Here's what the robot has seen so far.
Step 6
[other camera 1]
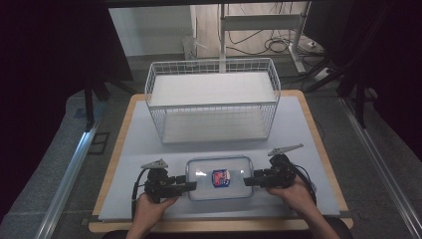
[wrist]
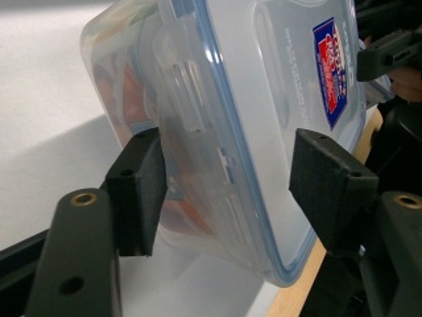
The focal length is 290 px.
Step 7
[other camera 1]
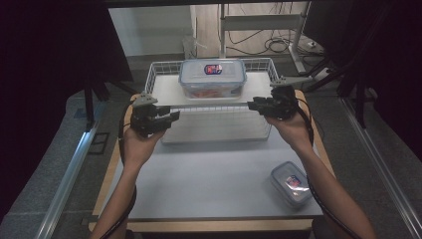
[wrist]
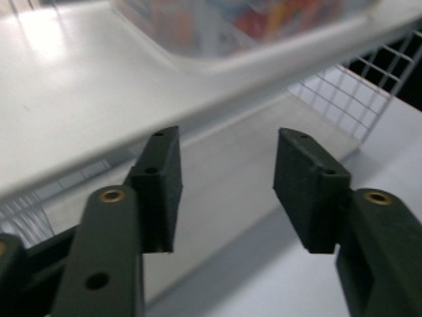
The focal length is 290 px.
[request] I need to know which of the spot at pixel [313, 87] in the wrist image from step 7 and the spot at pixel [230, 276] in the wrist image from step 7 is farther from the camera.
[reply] The spot at pixel [313, 87] in the wrist image from step 7.
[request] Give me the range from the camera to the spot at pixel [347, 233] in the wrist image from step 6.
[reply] 8.1 centimetres.
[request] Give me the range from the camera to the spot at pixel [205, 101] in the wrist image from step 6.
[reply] 9.2 centimetres.
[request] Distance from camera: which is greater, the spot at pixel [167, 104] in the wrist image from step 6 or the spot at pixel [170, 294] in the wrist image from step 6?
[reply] The spot at pixel [170, 294] in the wrist image from step 6.
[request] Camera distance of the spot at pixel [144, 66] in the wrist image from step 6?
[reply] 10.2 centimetres.
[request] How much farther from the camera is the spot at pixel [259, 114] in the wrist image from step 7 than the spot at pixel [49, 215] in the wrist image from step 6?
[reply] 30.6 centimetres.
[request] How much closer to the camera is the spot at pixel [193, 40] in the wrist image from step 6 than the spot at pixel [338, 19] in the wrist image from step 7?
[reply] 12.8 centimetres.
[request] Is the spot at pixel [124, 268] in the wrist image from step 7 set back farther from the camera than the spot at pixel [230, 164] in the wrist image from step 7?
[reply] Nope.
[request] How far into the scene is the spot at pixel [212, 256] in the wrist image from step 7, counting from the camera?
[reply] 29.6 centimetres.
